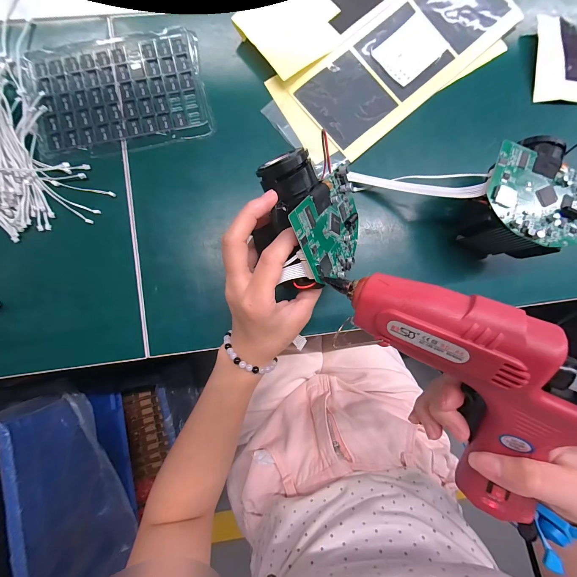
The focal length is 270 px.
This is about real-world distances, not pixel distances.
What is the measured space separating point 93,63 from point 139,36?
2.15 inches

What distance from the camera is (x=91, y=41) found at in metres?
0.270

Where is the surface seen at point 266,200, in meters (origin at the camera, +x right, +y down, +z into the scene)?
(-0.014, -0.058, 0.176)

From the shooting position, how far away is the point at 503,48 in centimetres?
28.9

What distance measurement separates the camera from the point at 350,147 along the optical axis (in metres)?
0.271

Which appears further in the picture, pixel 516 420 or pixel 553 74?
pixel 553 74

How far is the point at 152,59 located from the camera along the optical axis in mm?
270

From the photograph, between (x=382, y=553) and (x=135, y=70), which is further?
(x=135, y=70)

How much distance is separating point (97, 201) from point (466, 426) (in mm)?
357

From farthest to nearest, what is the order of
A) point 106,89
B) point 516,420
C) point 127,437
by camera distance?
point 127,437 → point 106,89 → point 516,420

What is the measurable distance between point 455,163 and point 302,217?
21.4 centimetres

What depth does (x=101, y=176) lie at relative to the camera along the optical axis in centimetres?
26.4

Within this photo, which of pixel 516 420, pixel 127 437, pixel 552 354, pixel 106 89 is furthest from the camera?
pixel 127 437

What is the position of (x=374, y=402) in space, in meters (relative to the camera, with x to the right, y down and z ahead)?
(0.114, 0.150, 0.350)

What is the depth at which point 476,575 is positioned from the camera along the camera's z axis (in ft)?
0.572

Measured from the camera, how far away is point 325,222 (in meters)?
0.192

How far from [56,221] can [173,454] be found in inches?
9.97

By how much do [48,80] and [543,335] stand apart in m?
0.447

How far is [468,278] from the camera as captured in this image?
276 millimetres

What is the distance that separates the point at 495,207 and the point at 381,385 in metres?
0.266

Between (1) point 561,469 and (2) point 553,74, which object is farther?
(2) point 553,74

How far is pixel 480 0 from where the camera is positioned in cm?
28.0

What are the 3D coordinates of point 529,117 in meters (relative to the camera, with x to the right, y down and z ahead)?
(0.263, -0.186, 0.289)
